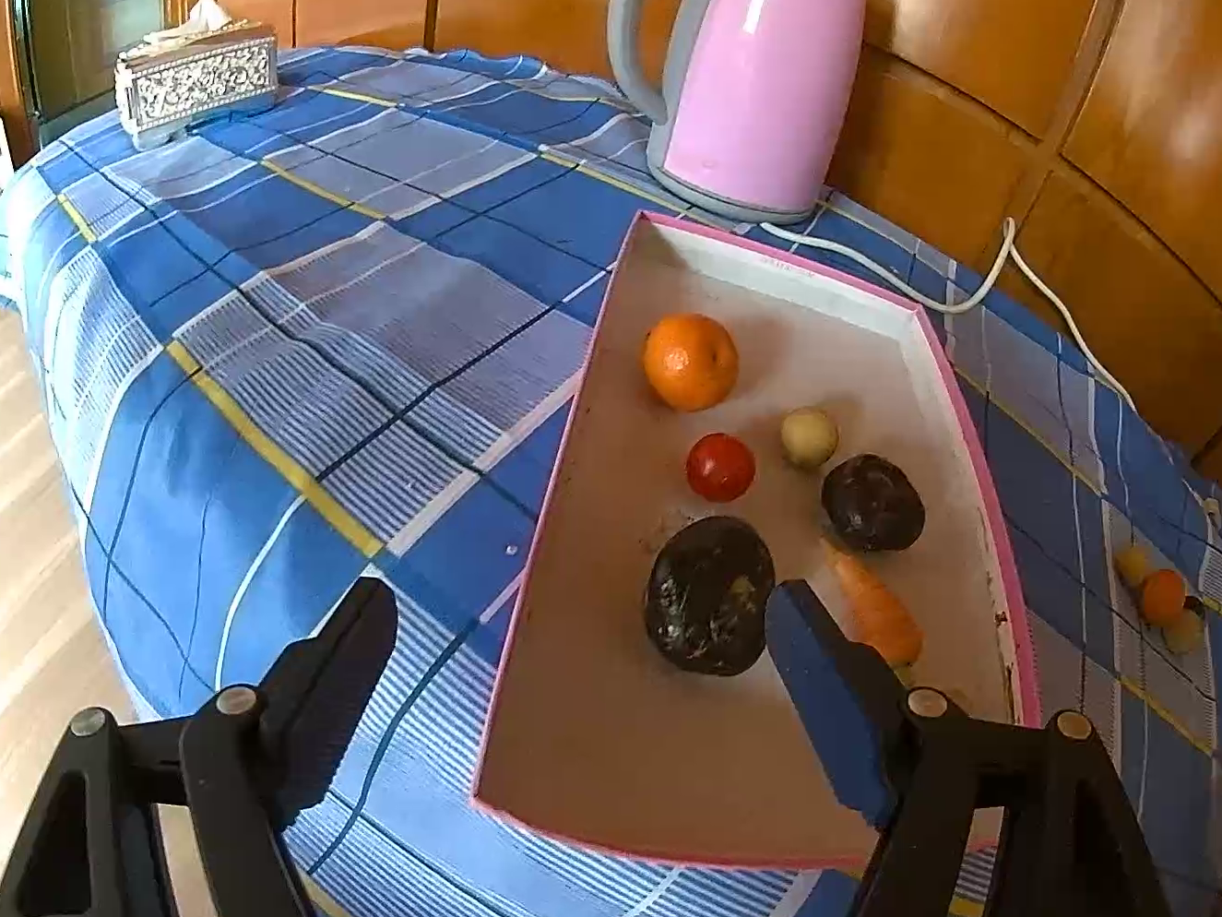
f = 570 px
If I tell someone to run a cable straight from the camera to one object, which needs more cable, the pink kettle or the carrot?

the pink kettle

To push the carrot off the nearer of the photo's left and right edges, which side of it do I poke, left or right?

left

